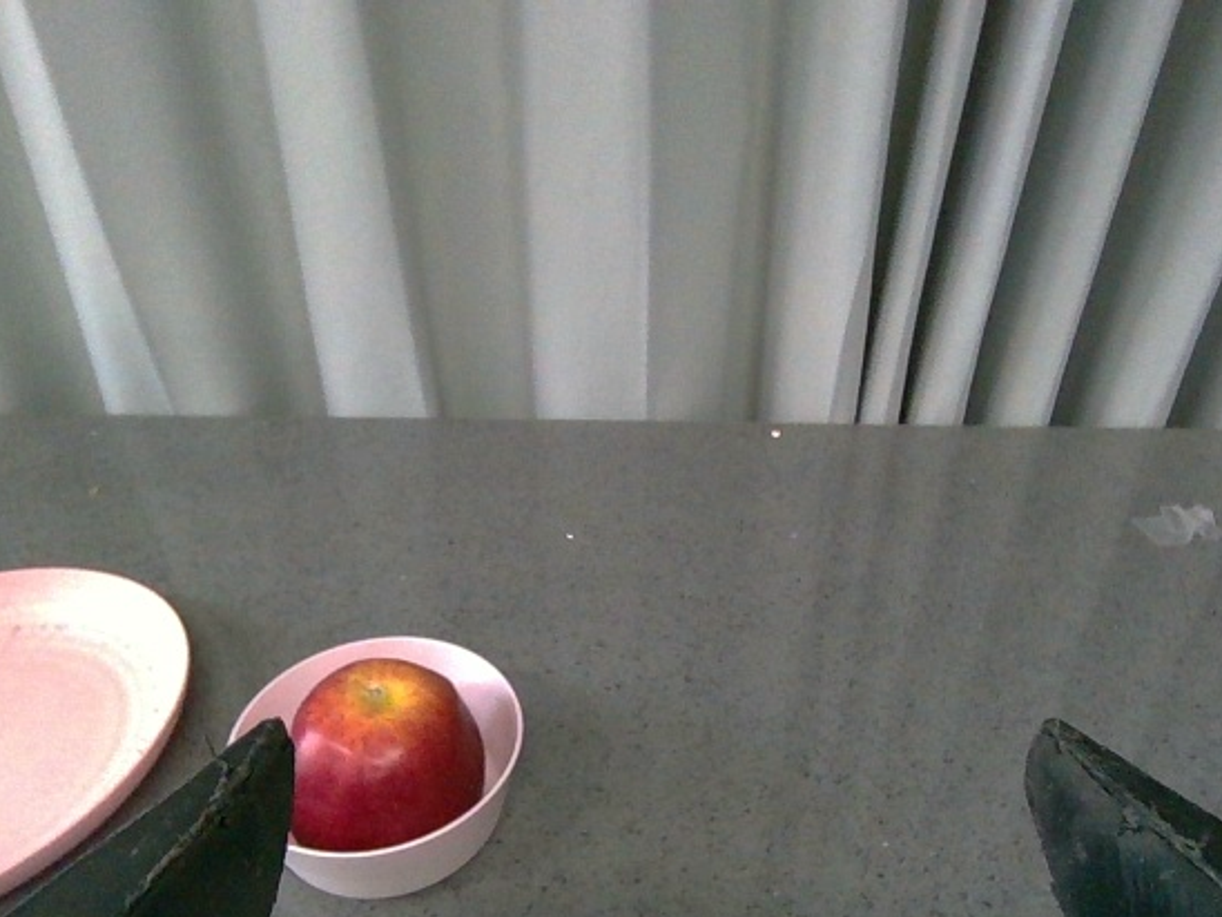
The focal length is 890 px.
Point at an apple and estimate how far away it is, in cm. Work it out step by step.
Position in the image: (386, 737)
Edge pixels: (385, 658), (389, 843)
Size in pixels = sqrt((389 - 385)^2 + (843 - 658)^2) = 185 px
Physical size ≈ 7.1 cm
Depth = focal length * physical size / size in pixels = 890 * 7.1 / 185 = 34.2 cm
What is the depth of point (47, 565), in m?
0.550
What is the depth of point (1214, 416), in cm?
70.5
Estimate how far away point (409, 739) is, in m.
0.328
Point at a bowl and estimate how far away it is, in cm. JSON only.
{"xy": [404, 869], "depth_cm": 32.7}
